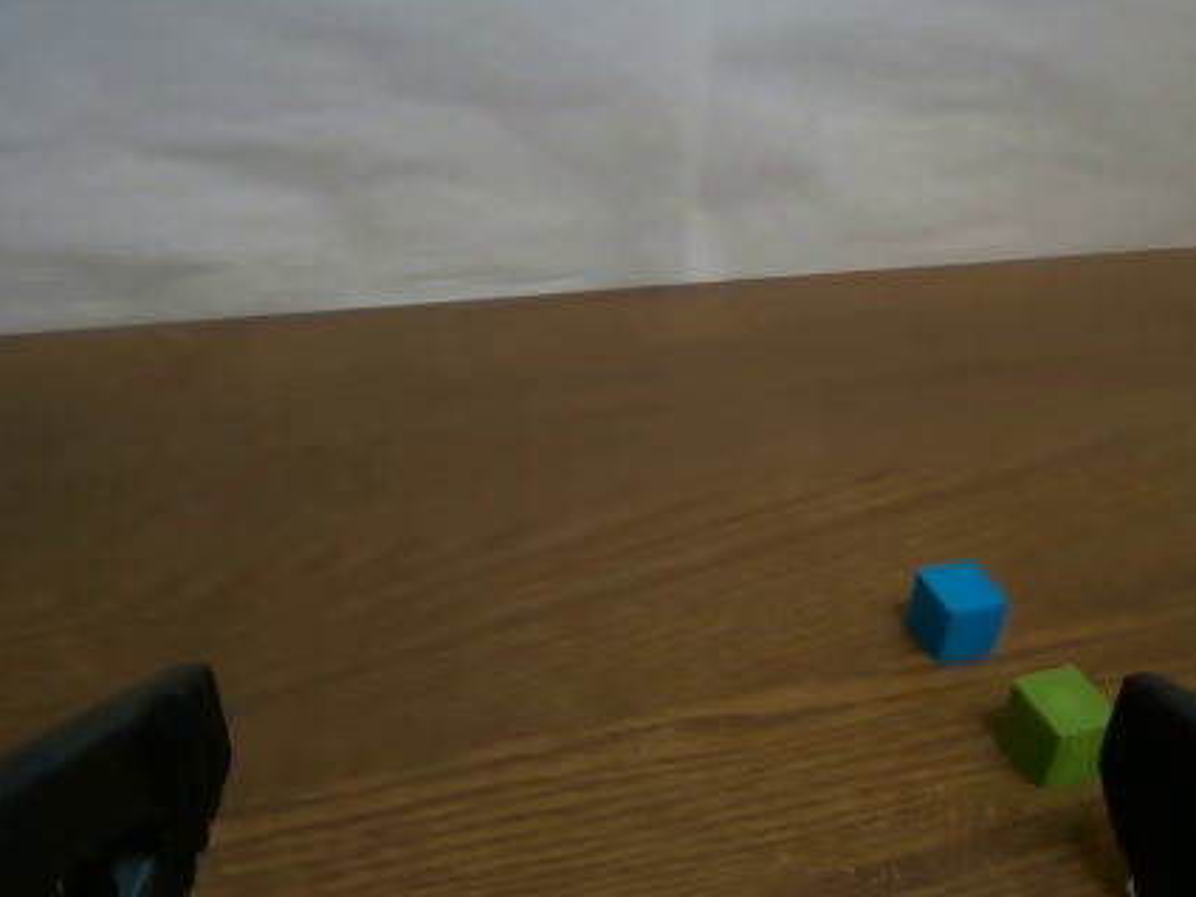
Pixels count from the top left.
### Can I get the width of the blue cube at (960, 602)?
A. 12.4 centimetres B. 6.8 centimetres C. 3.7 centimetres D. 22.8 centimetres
C

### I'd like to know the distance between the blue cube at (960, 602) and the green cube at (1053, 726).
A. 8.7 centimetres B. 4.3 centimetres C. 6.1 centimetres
C

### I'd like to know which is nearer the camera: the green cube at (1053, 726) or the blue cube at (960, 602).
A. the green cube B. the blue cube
A

